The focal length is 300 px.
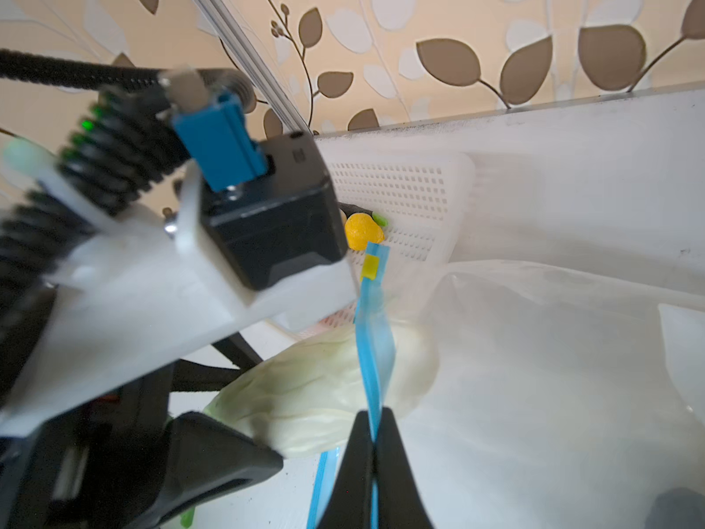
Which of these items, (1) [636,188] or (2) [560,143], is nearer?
(1) [636,188]

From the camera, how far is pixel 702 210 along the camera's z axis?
0.877 feet

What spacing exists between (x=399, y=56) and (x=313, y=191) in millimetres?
559

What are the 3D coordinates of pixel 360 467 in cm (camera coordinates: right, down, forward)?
(0.2, 4.5, 7.1)

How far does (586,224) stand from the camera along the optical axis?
1.044ft

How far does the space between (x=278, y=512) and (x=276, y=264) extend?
0.376m

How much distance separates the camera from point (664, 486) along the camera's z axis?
203 millimetres

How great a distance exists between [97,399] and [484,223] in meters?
0.398

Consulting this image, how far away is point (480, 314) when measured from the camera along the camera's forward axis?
1.085 feet

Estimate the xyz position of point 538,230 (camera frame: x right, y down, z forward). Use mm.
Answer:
(227, -38, 343)

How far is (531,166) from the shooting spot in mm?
392

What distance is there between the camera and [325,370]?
13.7 cm

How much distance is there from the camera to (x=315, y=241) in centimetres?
7.7

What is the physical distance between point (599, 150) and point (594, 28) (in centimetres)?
15.2

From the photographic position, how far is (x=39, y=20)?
17.95 inches

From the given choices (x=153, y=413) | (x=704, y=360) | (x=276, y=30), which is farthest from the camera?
(x=276, y=30)

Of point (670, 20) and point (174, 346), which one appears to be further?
point (670, 20)

